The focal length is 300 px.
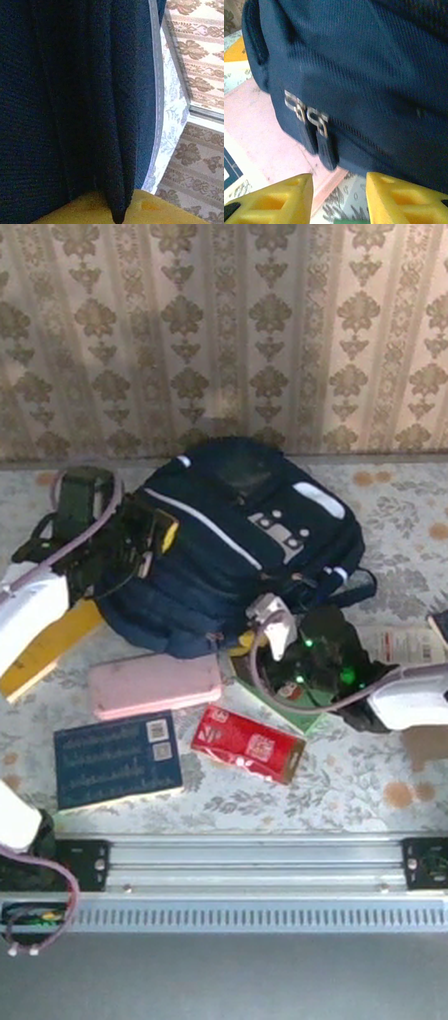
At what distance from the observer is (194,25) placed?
55.7 centimetres

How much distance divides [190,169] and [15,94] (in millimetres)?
790

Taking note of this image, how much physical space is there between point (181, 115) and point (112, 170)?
2.310 ft

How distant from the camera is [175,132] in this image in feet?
2.52

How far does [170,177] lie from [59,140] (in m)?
0.77

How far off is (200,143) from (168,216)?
2.660 ft

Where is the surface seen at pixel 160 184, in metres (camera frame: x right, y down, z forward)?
(0.133, 0.196, 0.837)

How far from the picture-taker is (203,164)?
0.82 meters

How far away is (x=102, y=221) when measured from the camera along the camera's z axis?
7.3 centimetres

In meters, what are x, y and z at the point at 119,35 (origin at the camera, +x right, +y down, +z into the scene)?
(0.002, -0.024, 0.092)

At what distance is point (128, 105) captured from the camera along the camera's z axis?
0.09m

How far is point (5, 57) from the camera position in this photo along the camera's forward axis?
0.09 m

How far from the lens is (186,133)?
0.88m

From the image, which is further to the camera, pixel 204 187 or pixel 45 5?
pixel 204 187

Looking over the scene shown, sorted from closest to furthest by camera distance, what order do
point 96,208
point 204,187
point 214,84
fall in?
point 96,208 → point 214,84 → point 204,187

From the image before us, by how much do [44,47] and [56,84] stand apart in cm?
1.3

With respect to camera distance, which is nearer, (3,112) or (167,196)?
(3,112)

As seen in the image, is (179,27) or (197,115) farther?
(197,115)

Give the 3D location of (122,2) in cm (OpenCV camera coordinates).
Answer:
(0.3, -3.4, 9.2)

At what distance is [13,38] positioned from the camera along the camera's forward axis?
90 millimetres

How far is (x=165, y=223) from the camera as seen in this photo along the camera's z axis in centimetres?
7.3

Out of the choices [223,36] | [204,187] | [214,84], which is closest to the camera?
[223,36]

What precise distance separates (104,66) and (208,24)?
50.3cm
